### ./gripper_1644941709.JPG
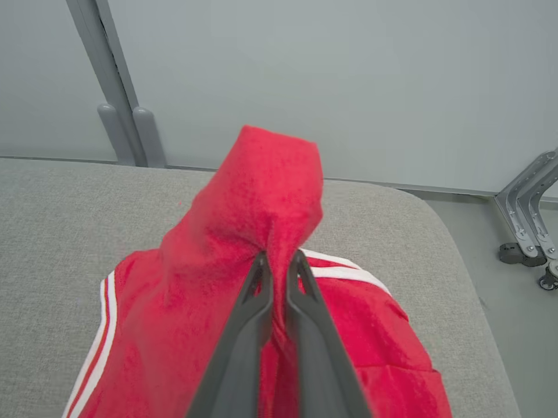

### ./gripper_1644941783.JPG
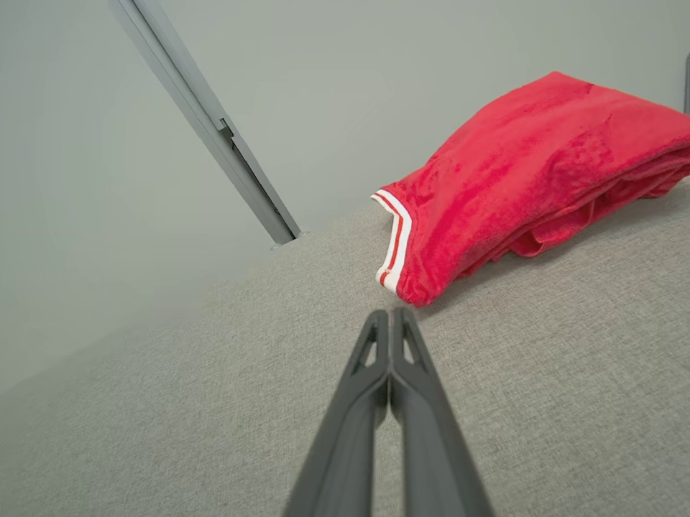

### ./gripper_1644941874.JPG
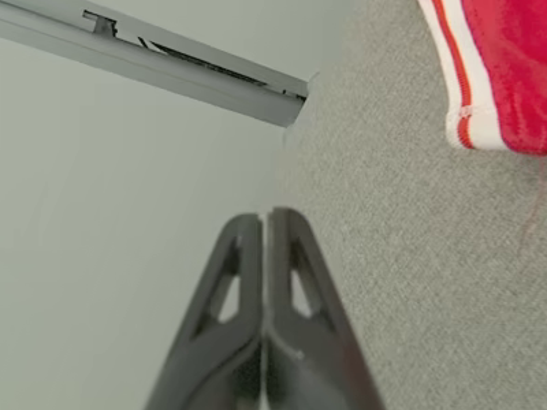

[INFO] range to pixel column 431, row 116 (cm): 31
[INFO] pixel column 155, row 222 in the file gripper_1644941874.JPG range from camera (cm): 83
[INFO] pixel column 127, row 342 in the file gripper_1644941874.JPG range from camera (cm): 92
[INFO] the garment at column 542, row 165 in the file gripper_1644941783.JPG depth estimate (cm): 21
